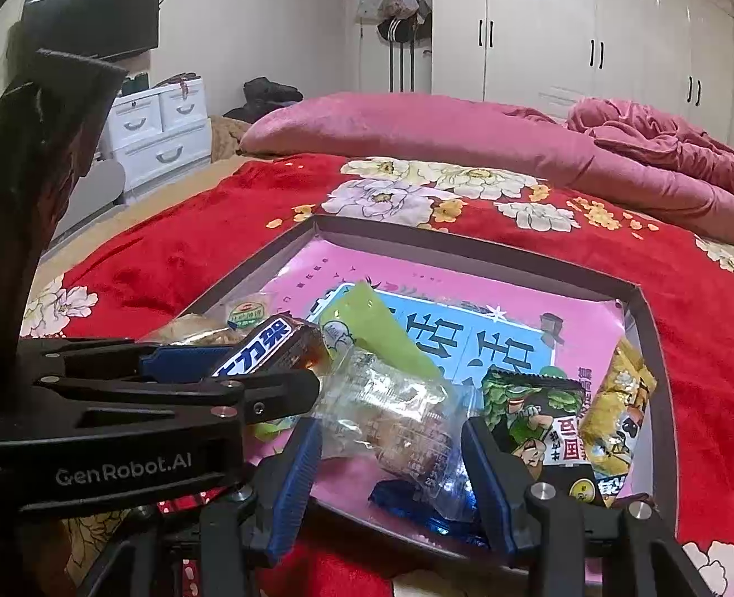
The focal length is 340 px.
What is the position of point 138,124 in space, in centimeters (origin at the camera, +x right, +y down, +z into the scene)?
(-97.3, -76.5, 107.6)

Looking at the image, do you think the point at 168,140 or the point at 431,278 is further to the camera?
the point at 168,140

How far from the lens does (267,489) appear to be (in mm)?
75

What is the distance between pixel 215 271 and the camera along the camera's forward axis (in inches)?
11.80

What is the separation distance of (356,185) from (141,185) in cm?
126.0

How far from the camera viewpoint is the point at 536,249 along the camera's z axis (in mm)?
300

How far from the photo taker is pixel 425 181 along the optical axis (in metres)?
0.477

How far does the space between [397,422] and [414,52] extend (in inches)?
135.76

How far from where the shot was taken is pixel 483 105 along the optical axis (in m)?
0.685

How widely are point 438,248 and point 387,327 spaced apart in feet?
0.487

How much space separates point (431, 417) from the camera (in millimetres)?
121

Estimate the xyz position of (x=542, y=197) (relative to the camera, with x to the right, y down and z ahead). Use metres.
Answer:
(0.230, -0.141, 0.403)

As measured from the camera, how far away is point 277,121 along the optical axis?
748 mm

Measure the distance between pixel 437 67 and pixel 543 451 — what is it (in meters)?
2.751

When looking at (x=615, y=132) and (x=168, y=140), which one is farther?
(x=168, y=140)

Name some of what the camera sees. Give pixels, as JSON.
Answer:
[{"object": "clear cookie packet", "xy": [392, 415]}]

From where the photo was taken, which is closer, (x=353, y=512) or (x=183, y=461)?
(x=183, y=461)

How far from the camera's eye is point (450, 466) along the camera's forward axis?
0.112m
